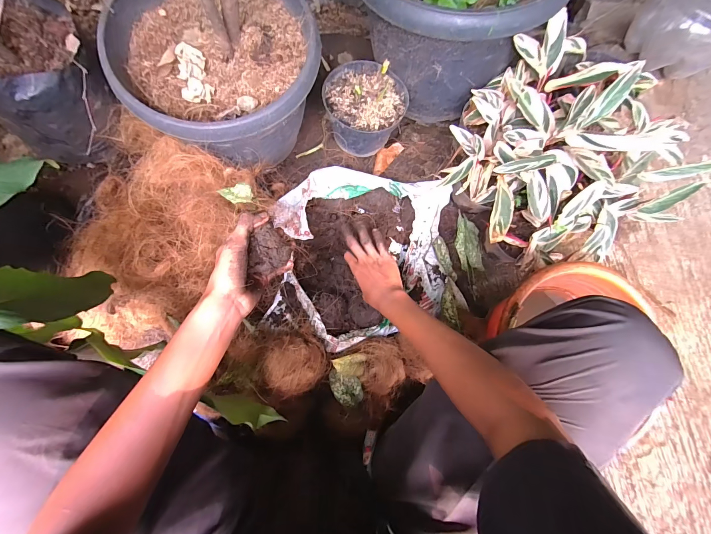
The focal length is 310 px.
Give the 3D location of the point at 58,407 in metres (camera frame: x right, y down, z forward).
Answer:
(-0.280, 0.132, 0.294)

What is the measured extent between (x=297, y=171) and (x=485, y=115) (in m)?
0.41

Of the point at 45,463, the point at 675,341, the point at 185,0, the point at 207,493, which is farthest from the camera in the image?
the point at 675,341

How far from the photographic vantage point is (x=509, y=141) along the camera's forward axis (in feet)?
1.81

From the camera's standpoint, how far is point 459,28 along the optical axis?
48.7 centimetres

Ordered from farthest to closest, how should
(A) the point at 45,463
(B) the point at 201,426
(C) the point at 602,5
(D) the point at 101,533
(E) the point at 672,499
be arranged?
(C) the point at 602,5 → (E) the point at 672,499 → (B) the point at 201,426 → (A) the point at 45,463 → (D) the point at 101,533

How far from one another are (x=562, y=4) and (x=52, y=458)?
0.89m

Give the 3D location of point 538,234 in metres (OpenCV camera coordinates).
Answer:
(0.349, -0.063, 0.593)

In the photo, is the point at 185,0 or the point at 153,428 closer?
the point at 153,428

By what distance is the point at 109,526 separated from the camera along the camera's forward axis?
245 mm

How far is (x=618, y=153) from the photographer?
62.4cm

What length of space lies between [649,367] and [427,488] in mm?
269

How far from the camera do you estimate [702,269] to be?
719 millimetres

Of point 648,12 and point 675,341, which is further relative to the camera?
point 648,12

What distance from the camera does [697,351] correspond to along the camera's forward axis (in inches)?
27.78

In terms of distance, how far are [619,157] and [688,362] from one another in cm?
50.2

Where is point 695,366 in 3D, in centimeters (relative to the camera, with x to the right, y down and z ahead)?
(76.8, 22.5, 70.3)

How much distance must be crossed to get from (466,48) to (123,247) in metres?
0.67

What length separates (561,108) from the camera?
600 mm

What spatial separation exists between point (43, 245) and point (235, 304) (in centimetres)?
49.7

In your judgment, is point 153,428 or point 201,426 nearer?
point 153,428

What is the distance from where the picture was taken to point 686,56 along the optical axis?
0.77 meters

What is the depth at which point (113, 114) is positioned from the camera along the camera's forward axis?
637 millimetres
